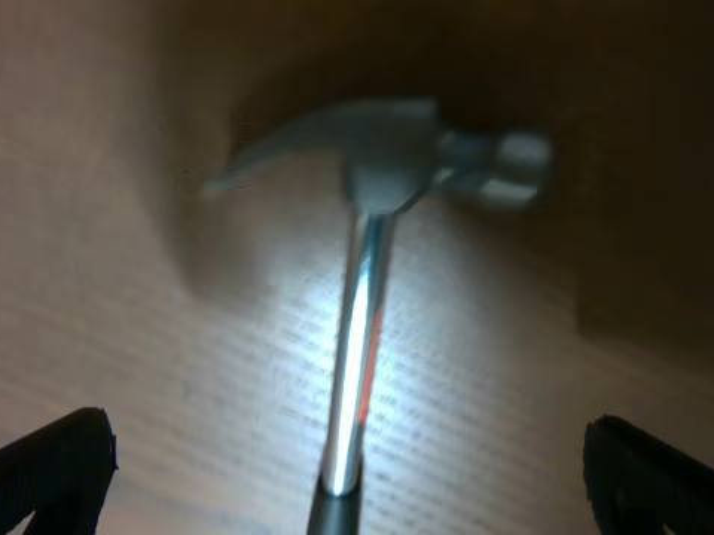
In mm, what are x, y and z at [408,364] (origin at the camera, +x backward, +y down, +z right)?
(-128, 26, 14)

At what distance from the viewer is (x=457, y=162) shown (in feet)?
0.325

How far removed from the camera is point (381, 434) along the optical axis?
0.450 ft

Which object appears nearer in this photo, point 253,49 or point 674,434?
point 253,49

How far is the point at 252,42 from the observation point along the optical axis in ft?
0.337

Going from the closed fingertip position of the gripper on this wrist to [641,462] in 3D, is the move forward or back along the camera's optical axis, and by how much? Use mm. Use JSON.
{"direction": "back", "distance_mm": 18}

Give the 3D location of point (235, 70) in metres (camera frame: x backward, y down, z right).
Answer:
(-0.105, -0.043, -0.026)

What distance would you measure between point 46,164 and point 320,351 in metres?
0.082

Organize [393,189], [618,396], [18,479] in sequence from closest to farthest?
[18,479] → [393,189] → [618,396]

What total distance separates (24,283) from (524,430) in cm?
14.2

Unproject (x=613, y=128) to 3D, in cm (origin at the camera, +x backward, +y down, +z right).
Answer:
(-10.4, -3.0, 5.5)

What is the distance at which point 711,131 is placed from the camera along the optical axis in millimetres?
103

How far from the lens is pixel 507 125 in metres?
0.105

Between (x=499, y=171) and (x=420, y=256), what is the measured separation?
0.028 m

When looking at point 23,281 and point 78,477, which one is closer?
point 78,477

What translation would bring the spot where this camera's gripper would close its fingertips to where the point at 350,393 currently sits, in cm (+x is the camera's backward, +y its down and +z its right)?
(-3.5, 0.0, 0.1)

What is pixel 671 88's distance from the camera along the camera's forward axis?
10.0 centimetres

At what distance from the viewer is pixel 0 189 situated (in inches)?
4.69

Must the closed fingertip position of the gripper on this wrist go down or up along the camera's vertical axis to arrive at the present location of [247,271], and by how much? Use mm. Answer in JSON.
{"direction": "up", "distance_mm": 33}

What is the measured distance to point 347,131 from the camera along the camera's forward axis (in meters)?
0.100

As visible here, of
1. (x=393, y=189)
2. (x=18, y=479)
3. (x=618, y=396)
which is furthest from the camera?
(x=618, y=396)

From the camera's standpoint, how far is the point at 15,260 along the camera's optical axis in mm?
126

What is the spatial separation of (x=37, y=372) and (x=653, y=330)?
0.553ft

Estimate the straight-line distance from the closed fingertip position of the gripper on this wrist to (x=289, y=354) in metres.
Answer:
0.040

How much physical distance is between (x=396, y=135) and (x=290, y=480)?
107 millimetres

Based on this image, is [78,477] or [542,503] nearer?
[78,477]
